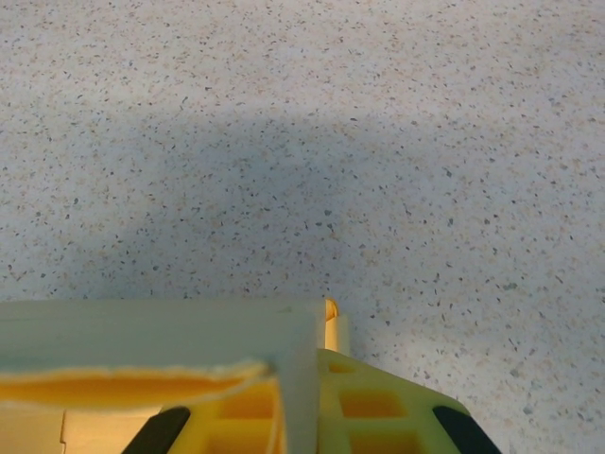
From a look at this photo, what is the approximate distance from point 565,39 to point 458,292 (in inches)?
7.86

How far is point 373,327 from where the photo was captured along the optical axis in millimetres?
199

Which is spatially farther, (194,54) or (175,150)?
(194,54)

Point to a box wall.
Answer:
[160,326]

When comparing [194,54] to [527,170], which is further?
[194,54]

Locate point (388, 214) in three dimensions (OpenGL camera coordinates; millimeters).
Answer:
(50, 10, -222)

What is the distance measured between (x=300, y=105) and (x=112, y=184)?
0.14 m

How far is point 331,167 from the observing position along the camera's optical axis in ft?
0.78

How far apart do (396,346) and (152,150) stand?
203mm

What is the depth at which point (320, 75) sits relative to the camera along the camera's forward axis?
0.27 metres

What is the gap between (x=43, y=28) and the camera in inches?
12.42

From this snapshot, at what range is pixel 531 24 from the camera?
0.858 feet

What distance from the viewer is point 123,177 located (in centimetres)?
25.1

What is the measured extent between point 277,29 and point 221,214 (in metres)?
0.16

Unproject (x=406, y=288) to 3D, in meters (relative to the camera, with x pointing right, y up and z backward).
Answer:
(0.057, -0.032, -0.205)

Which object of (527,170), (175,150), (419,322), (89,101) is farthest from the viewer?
(89,101)

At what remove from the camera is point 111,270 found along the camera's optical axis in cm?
22.8

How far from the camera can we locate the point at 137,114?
0.885 feet
